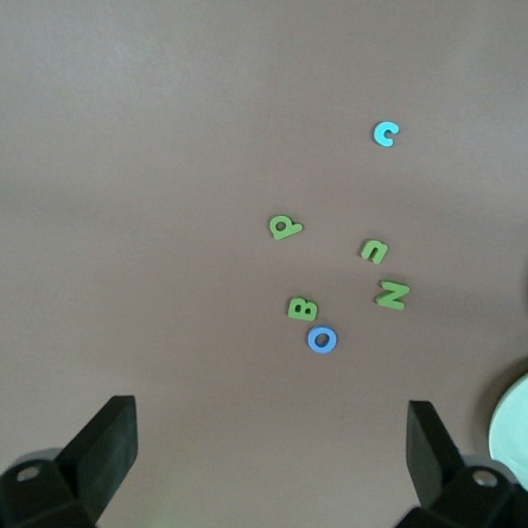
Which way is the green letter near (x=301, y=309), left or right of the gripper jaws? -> right
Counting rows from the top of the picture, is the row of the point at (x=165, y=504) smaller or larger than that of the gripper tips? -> larger
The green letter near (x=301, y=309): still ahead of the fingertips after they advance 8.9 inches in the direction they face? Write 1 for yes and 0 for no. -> 1
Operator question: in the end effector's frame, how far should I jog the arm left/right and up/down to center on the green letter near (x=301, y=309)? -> 0.4 inches right, 1.5 inches down
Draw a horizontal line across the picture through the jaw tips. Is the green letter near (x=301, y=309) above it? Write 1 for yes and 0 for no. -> 1
